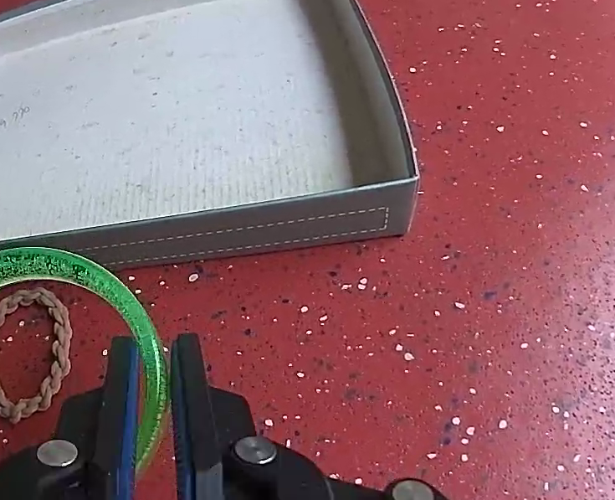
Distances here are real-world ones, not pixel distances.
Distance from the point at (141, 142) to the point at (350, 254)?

As the crow flies, the point at (350, 254) to the point at (141, 142) is 122 millimetres.

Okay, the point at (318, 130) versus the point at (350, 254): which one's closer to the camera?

From the camera's viewpoint, the closer of the point at (318, 130) and the point at (350, 254) is the point at (350, 254).

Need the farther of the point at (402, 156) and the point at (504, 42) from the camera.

Depth comparison of the point at (402, 156) and the point at (504, 42): the farther is the point at (504, 42).

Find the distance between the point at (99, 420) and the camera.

The z-distance from the camera to the point at (99, 420) is 82 millimetres.

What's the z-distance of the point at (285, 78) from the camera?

The point at (285, 78) lies at roughly 268 millimetres from the camera.

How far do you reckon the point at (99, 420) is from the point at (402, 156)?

The straight-line distance between the point at (99, 420) and the point at (402, 156) is 158 millimetres.

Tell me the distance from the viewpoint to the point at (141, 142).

Judging by eye, the point at (141, 142) is 250 millimetres from the camera.

